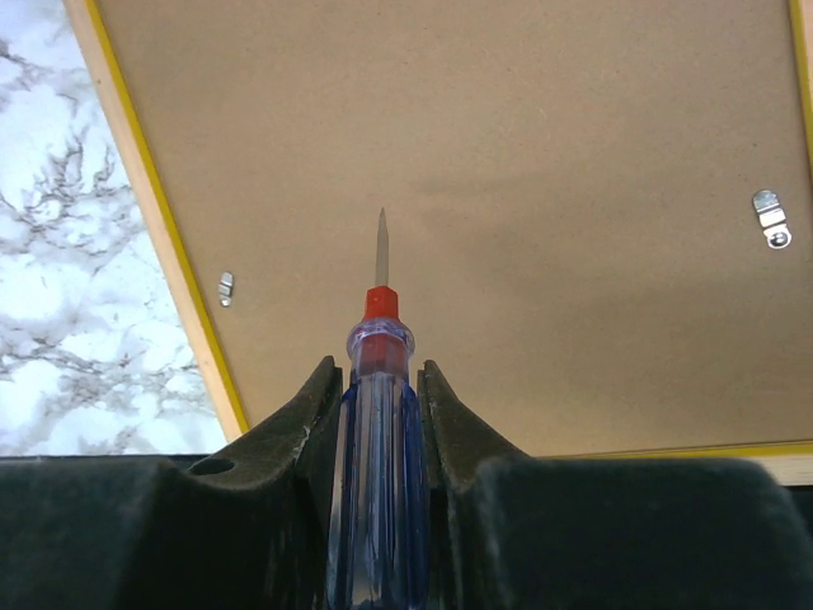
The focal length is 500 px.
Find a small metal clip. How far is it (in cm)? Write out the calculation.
Position in the image: (771, 216)
Edges: (762, 191), (783, 249)
Span in pixels = √((783 - 762)² + (249 - 191)²) = 62 px
Actual span ≈ 2.5 cm
Depth = focal length · actual span / span in pixels = 500 · 2.5 / 62 = 20.2 cm
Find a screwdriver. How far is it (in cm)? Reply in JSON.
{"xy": [379, 502], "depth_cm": 9.7}
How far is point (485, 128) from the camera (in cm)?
23.0
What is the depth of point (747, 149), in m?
0.198
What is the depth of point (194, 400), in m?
0.348
